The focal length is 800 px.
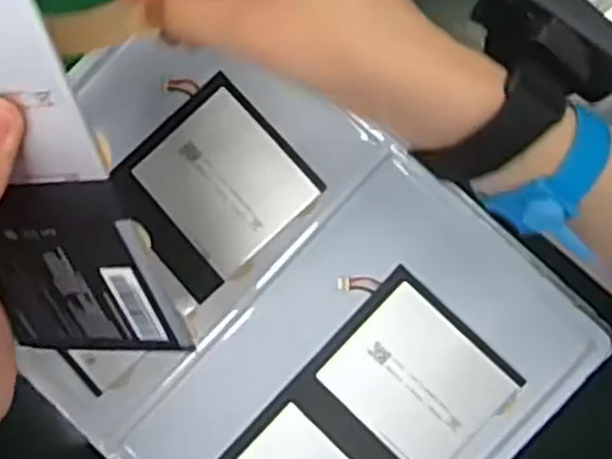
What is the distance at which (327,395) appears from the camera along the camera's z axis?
448 millimetres

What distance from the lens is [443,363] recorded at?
44.7 centimetres

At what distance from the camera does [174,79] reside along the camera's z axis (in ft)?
1.496

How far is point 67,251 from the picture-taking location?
319 millimetres

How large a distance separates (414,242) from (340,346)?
0.232 feet

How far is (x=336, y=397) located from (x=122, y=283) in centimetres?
16.6

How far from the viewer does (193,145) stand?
1.478 ft

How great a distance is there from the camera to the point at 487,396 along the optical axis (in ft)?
1.460

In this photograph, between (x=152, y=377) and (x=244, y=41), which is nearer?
(x=244, y=41)

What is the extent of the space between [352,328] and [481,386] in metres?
0.076

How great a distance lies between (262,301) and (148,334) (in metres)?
0.119

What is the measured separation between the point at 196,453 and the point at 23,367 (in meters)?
0.107

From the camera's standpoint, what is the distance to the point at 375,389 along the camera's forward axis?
44.7 centimetres

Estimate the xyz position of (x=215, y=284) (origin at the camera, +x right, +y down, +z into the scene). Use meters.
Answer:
(-0.052, 0.031, 0.453)

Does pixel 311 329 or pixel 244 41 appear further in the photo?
pixel 311 329

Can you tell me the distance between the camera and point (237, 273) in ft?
1.486

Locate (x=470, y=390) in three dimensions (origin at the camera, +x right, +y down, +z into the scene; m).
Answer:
(0.089, 0.087, 0.446)

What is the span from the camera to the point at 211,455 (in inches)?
17.87

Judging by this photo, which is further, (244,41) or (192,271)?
(192,271)

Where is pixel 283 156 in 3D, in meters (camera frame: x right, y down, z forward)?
(-0.013, -0.041, 0.446)

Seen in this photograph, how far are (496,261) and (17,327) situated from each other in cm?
24.7
